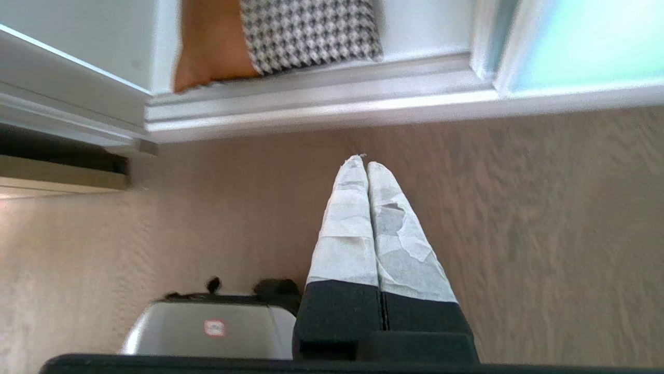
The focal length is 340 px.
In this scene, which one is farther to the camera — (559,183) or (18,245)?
(18,245)

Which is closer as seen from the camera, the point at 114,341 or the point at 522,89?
the point at 522,89

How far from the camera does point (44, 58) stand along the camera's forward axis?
0.63 metres

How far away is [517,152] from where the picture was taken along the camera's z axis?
0.64 m

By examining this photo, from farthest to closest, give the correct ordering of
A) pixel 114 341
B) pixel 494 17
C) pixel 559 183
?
pixel 114 341, pixel 559 183, pixel 494 17

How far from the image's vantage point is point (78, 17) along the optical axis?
0.67 metres

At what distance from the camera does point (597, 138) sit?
600 millimetres

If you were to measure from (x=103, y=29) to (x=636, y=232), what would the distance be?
1123 millimetres

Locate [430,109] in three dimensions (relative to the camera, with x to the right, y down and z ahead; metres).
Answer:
(0.188, -0.152, 0.650)

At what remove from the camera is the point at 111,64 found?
2.414 ft

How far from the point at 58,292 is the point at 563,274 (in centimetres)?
128.9

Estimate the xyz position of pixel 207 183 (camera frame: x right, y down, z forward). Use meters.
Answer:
(-0.323, -0.011, 0.847)

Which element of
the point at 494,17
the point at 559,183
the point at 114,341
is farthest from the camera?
the point at 114,341

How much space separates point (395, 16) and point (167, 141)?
65.3cm

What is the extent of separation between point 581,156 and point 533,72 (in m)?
0.24

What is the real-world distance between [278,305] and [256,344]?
0.07 m

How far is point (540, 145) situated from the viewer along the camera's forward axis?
0.63 metres

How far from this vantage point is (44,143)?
30.42 inches

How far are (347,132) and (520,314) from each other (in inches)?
19.55

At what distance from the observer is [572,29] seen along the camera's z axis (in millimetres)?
363

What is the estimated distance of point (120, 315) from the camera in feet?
2.92

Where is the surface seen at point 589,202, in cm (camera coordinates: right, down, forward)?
(46.2, 2.7, 59.8)
